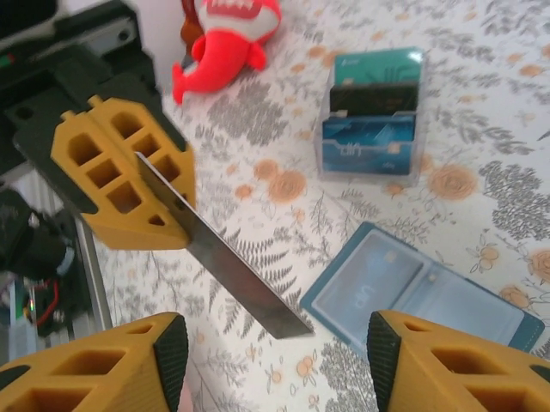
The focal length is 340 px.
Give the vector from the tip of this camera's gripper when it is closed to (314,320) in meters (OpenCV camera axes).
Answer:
(0.034, 0.071, 0.213)

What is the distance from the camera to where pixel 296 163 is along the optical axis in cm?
41.0

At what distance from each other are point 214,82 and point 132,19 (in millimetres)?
391

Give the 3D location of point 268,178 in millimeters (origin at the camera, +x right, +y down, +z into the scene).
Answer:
(-9, -32, 414)

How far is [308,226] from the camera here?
36.0 centimetres

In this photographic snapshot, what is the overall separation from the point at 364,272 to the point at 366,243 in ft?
0.095

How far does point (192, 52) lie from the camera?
0.535m

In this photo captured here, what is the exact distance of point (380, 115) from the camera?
348 millimetres

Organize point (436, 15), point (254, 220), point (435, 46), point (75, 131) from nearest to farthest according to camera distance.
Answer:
point (75, 131) < point (254, 220) < point (435, 46) < point (436, 15)

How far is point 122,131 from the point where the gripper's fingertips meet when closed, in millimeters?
101

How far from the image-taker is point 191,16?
25.42 inches

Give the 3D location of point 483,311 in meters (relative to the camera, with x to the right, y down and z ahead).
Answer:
(0.158, 0.081, 0.256)

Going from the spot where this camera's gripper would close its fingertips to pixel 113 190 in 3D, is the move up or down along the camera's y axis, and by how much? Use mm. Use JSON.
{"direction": "up", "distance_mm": 40}

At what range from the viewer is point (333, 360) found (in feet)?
0.929

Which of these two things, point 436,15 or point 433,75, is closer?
point 433,75

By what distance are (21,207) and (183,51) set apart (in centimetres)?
43.7

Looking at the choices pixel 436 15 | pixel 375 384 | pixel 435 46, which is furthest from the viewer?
pixel 436 15

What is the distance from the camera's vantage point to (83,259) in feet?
1.488

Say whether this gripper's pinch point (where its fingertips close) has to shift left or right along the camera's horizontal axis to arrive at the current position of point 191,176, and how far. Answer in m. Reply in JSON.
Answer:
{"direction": "left", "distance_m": 0.037}

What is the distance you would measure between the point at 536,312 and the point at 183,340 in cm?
27.6

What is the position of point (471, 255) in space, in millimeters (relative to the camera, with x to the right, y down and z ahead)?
(167, 43, 288)

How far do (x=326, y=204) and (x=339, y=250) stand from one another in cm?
5.5

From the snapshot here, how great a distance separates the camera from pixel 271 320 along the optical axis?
0.469ft

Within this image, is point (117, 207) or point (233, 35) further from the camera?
point (233, 35)

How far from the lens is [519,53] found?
37.8 centimetres

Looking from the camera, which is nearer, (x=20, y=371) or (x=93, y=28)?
(x=20, y=371)

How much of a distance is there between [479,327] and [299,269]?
0.516ft
